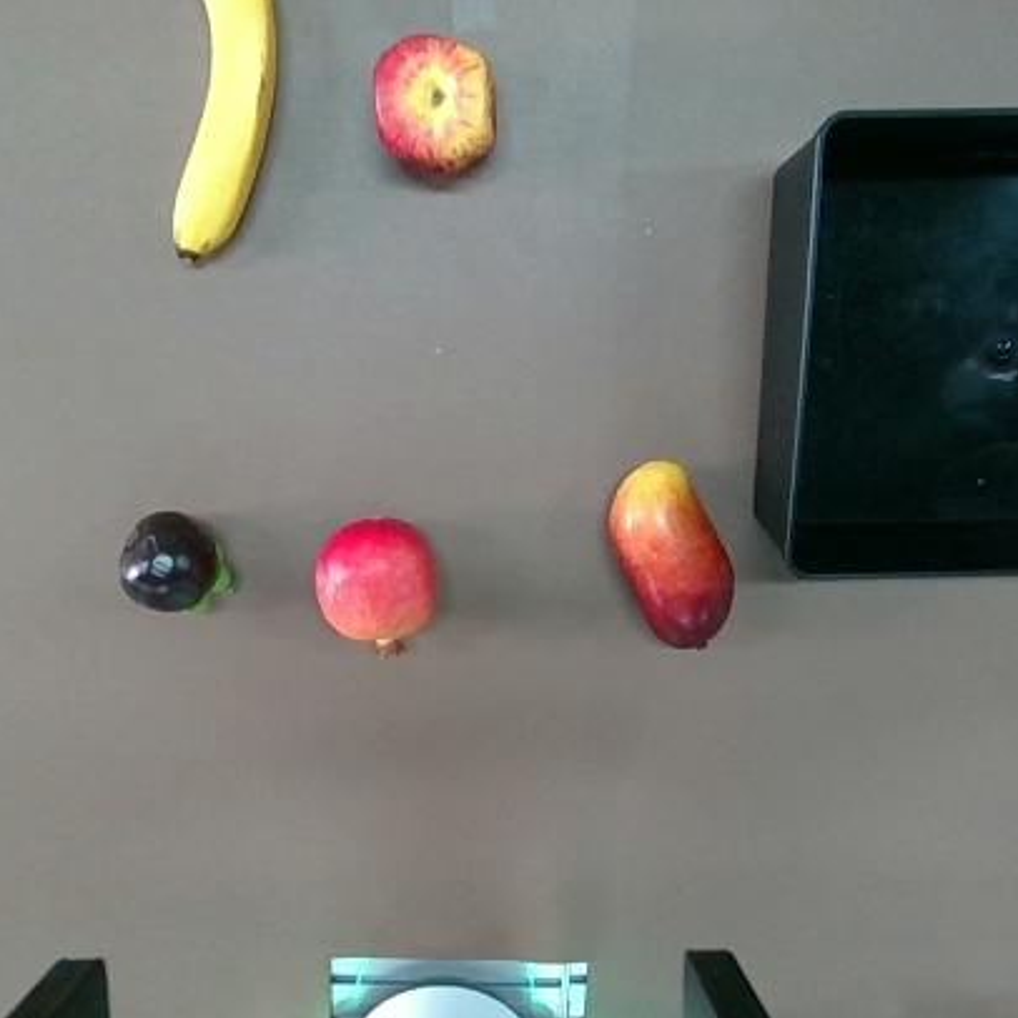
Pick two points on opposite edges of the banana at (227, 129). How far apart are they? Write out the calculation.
Actual size ≈ 3.8 cm
Endpoints: (198, 125), (268, 135)
Apparent size = √((268 − 198)² + (135 − 125)²) = 71 px
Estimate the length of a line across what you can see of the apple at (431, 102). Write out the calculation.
Actual size ≈ 6.3 cm
Endpoints: (374, 102), (492, 102)
Apparent size = 492 − 374 = 118 px
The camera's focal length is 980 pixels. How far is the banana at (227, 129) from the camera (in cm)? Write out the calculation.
Distance = focal length × actual size ÷ apparent size = 980 × 3.8 ÷ 71 = 52.5 cm
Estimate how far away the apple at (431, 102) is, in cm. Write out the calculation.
Distance = focal length × actual size ÷ apparent size = 980 × 6.3 ÷ 118 = 52.3 cm
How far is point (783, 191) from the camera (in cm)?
55.5
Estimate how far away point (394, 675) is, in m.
0.670
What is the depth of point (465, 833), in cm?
70.6
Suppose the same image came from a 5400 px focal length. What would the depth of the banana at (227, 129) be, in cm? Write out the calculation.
Distance = focal length × actual size ÷ apparent size = 5400 × 3.8 ÷ 71 = 289.0 cm
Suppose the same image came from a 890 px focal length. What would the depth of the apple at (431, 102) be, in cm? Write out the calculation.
Distance = focal length × actual size ÷ apparent size = 890 × 6.3 ÷ 118 = 47.5 cm
